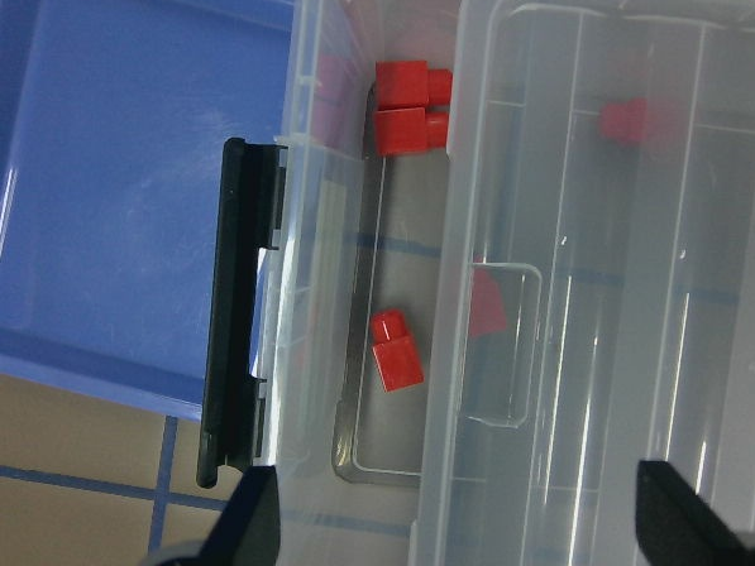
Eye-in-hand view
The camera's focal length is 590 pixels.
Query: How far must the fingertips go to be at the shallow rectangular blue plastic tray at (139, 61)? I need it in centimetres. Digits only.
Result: 41.7
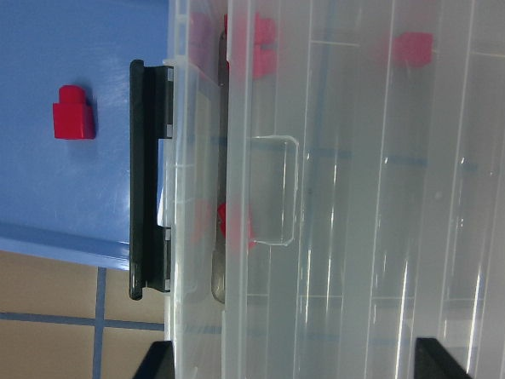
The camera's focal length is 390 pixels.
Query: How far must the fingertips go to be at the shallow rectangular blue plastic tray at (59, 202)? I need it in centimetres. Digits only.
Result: 39.0
